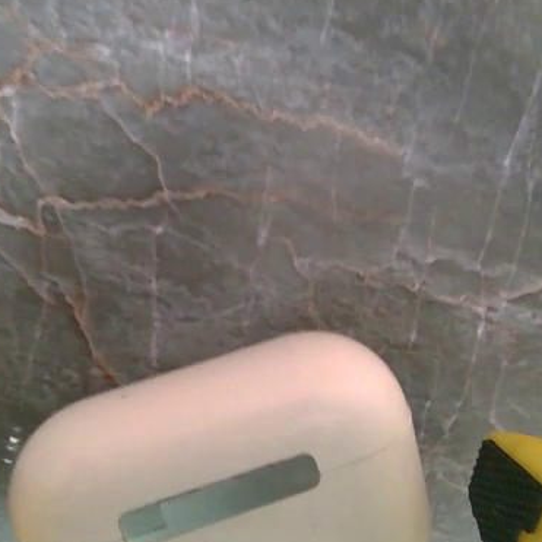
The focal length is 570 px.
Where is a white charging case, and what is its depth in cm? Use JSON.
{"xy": [252, 474], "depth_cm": 7.9}
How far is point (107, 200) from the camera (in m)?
0.089
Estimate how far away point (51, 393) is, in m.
0.092
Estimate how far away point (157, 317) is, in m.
0.092
